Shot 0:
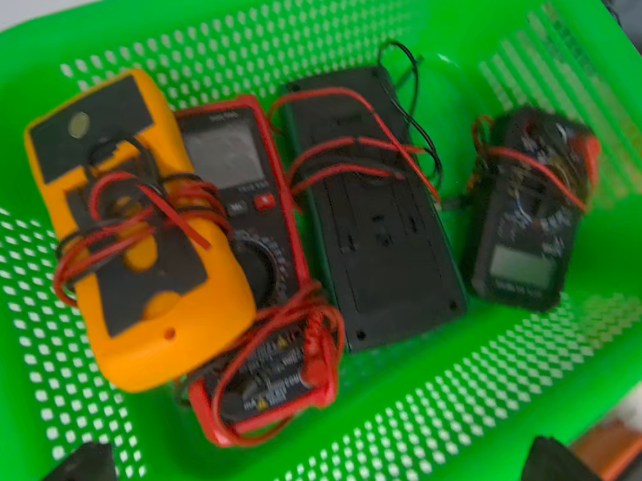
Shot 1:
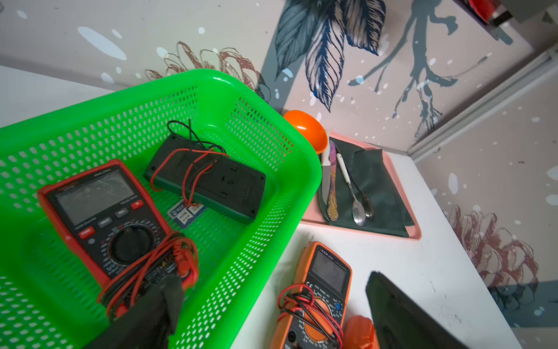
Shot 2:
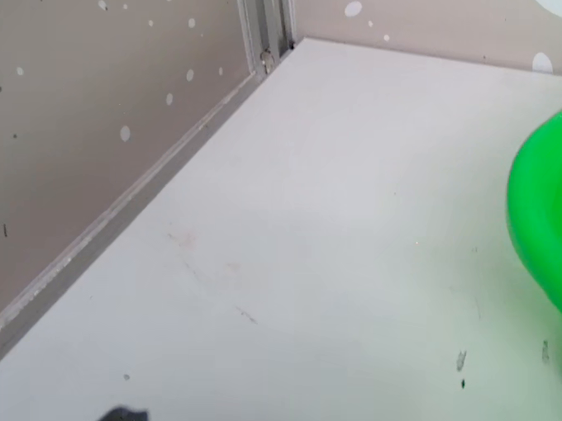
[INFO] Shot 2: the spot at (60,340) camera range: 306 millimeters
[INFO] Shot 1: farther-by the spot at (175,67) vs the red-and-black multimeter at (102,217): 184 millimeters
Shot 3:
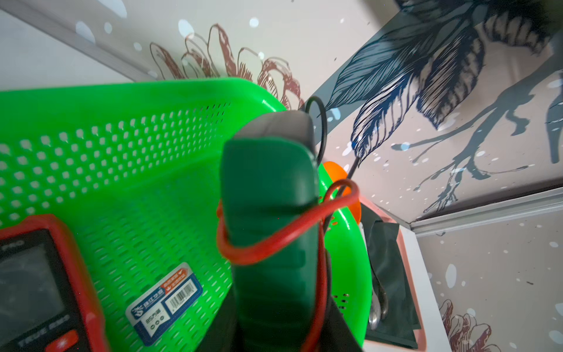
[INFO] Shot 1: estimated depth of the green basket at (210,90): 344 millimeters
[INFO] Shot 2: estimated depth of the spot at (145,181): 466 millimeters
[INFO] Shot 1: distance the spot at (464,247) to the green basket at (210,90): 835 millimeters
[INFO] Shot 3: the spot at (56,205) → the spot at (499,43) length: 507 millimeters
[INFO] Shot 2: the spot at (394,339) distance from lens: 271 millimeters
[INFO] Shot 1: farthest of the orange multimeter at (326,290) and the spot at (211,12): the spot at (211,12)
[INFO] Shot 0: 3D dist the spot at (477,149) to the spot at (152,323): 248 millimeters
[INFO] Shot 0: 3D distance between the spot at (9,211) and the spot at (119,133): 59 millimeters
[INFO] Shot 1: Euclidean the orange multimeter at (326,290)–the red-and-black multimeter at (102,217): 287 millimeters
